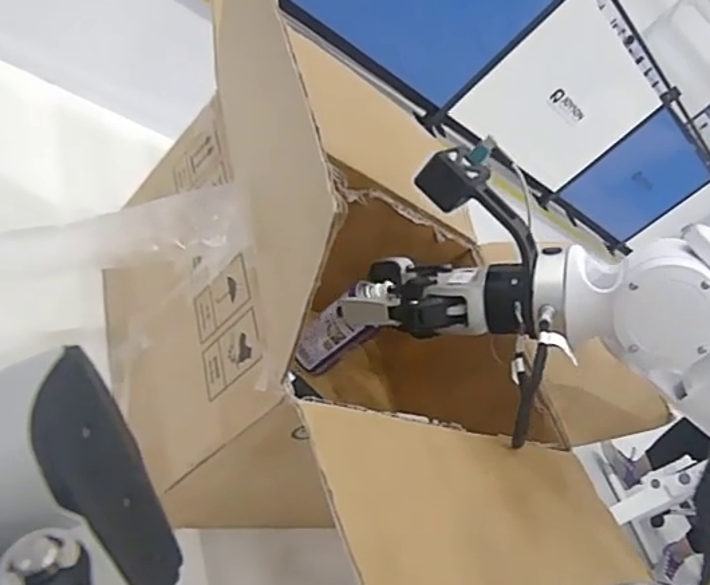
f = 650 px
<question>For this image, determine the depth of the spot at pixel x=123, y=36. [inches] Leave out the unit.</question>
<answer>77.8</answer>
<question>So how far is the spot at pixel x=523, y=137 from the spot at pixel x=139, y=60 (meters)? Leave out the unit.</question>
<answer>2.525</answer>
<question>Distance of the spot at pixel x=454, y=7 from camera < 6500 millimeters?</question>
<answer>yep</answer>
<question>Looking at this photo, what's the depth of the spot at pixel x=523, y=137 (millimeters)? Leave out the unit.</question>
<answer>3870</answer>
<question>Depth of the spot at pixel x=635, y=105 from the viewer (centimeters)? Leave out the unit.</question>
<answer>391.8</answer>
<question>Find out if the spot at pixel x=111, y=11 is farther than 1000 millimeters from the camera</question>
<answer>yep</answer>
